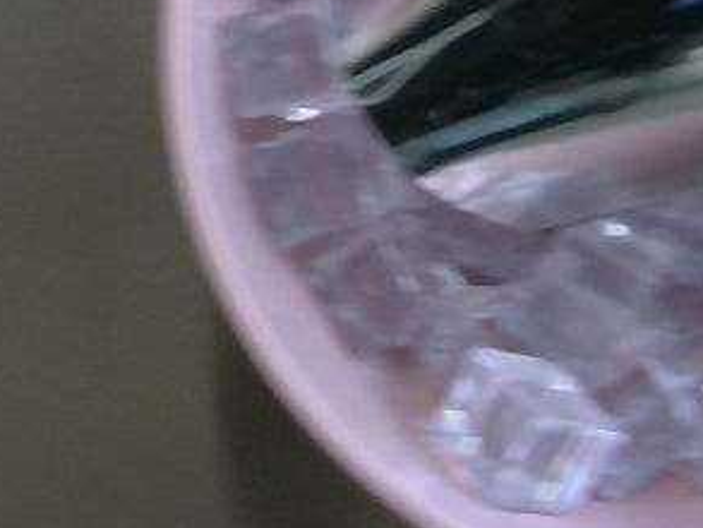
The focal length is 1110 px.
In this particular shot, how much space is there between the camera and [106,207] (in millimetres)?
275

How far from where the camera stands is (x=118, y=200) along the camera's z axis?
0.275 metres

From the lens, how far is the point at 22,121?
277mm

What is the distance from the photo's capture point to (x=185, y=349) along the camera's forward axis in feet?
0.901

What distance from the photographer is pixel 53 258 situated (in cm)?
27.5

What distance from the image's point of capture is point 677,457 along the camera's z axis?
0.228 metres

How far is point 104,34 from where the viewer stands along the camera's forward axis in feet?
0.914

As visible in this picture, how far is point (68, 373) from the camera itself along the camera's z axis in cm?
27.4

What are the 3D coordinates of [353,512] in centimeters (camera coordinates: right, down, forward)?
(0.0, 6.0, 27.6)

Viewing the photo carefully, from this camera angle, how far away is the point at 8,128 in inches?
10.89

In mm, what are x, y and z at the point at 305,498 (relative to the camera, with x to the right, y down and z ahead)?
(-11, 56, 276)
